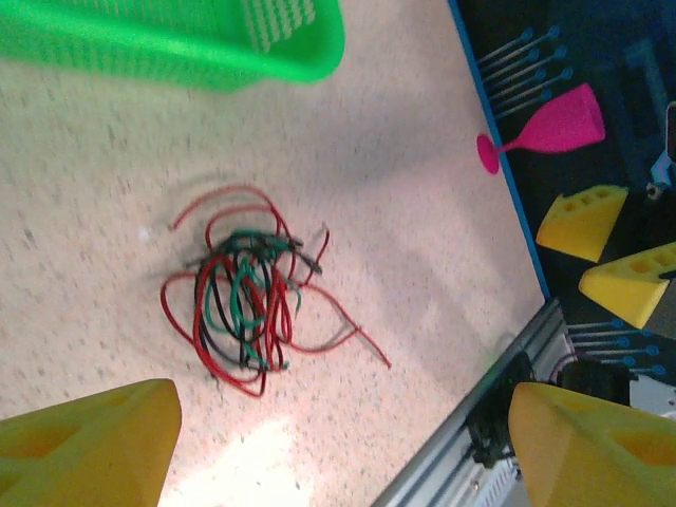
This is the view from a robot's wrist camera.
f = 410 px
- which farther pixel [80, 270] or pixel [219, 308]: Pixel [219, 308].
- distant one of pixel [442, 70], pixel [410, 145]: Pixel [442, 70].
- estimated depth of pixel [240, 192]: 33.9 centimetres.
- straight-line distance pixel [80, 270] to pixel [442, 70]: 59.8 centimetres.
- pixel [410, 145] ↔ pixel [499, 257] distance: 24.7 centimetres.
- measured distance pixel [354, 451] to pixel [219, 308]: 18.4 centimetres.
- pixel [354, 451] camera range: 36.5 centimetres.
